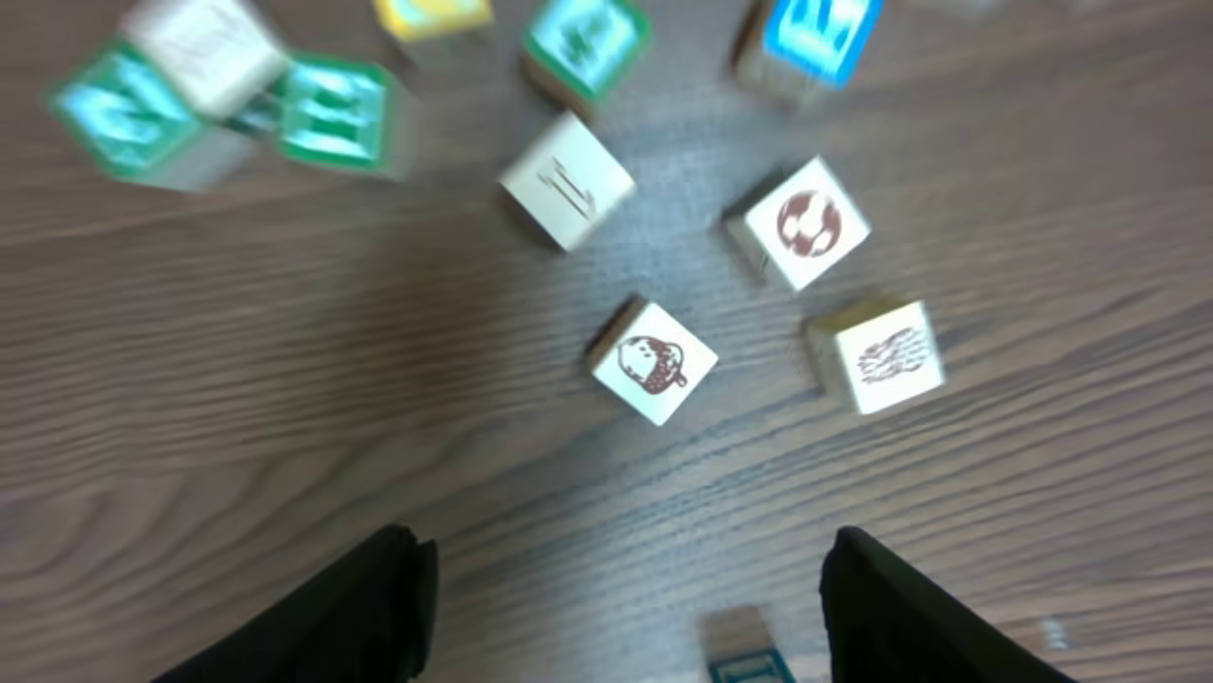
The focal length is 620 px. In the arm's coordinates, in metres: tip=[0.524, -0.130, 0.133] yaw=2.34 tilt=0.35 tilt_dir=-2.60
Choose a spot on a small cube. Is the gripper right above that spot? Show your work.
Small cube: pixel (651, 361)
Spot straight below the gripper: (576, 390)
Error right in the picture ~ 0.023 m
Error up in the picture ~ 0.015 m
Picture right, in the arm's axes = (cos(yaw), sin(yaw)) = (cos(2.34), sin(2.34)) = (-0.696, 0.718)
Picture up, in the arm's axes = (-sin(yaw), cos(yaw)) = (-0.718, -0.696)
Move = error right * picture right + error up * picture up = 0.023 * (-0.696, 0.718) + 0.015 * (-0.718, -0.696) = (-0.027, 0.006) m
New position = tip + move = (0.524, -0.130) + (-0.027, 0.006) = (0.497, -0.124) m
Length of the move = sqrt((-0.027)**2 + 0.006**2) = 0.028 m
Lined up (within 0.02 m)? 0.028 >= 0.02, so no
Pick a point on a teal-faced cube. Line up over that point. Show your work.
Teal-faced cube: pixel (343, 126)
Spot straight below the gripper: (576, 390)
Error right in the picture ~ -0.069 m
Error up in the picture ~ 0.087 m
Picture right, in the arm's axes = (cos(yaw), sin(yaw)) = (cos(2.34), sin(2.34)) = (-0.696, 0.718)
Picture up, in the arm's axes = (-sin(yaw), cos(yaw)) = (-0.718, -0.696)
Move = error right * picture right + error up * picture up = -0.069 * (-0.696, 0.718) + 0.087 * (-0.718, -0.696) = (-0.014, -0.110) m
New position = tip + move = (0.524, -0.130) + (-0.014, -0.110) = (0.510, -0.240) m
Length of the move = sqrt((-0.014)**2 + (-0.110)**2) = 0.111 m
Lined up before the move (within 0.02 m)? 0.111 >= 0.02, so no
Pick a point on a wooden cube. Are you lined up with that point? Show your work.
Wooden cube: pixel (565, 181)
Spot straight below the gripper: (576, 390)
Error right in the picture ~ -0.005 m
Error up in the picture ~ 0.071 m
Picture right, in the arm's axes = (cos(yaw), sin(yaw)) = (cos(2.34), sin(2.34)) = (-0.696, 0.718)
Picture up, in the arm's axes = (-sin(yaw), cos(yaw)) = (-0.718, -0.696)
Move = error right * picture right + error up * picture up = -0.005 * (-0.696, 0.718) + 0.071 * (-0.718, -0.696) = (-0.047, -0.053) m
New position = tip + move = (0.524, -0.130) + (-0.047, -0.053) = (0.477, -0.183) m
Length of the move = sqrt((-0.047)**2 + (-0.053)**2) = 0.071 m
Lined up (within 0.02 m)? 0.071 >= 0.02, so no
